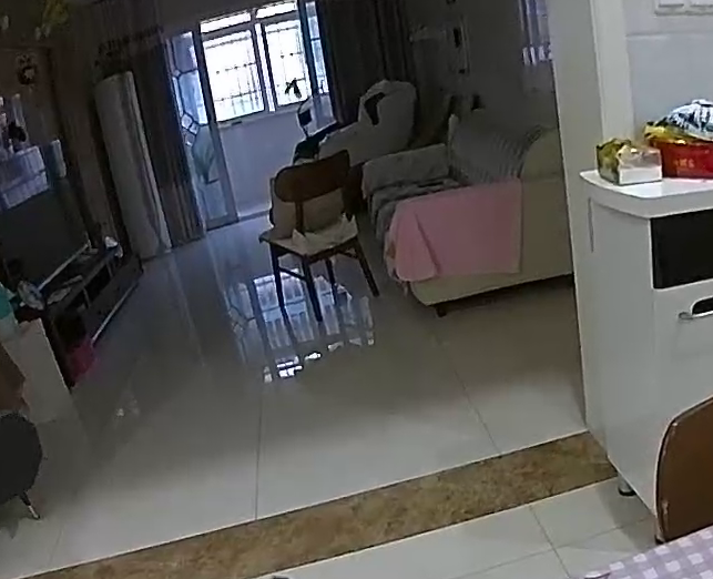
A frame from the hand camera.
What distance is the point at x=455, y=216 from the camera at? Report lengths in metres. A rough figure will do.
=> The point at x=455, y=216 appears at a camera distance of 2.9 meters.
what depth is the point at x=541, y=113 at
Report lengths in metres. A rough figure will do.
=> Seen from the camera, the point at x=541, y=113 lies at a depth of 3.3 meters.
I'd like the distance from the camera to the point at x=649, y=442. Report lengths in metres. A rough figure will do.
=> Looking through the camera, the point at x=649, y=442 is about 1.4 meters away.
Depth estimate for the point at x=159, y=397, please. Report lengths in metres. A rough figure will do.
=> Looking through the camera, the point at x=159, y=397 is about 3.0 meters away.
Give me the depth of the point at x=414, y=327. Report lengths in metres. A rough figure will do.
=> From where the picture was taken, the point at x=414, y=327 is about 3.1 meters away.
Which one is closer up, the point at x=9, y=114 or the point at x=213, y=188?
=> The nearer to the camera, of the point at x=9, y=114 and the point at x=213, y=188, is the point at x=9, y=114.
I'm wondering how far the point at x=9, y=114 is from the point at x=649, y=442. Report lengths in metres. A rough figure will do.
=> A straight line from the point at x=649, y=442 to the point at x=9, y=114 would be 4.0 meters long.
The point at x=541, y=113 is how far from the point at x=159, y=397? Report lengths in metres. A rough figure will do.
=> Going straight from the point at x=159, y=397 to the point at x=541, y=113 covers 2.3 meters.
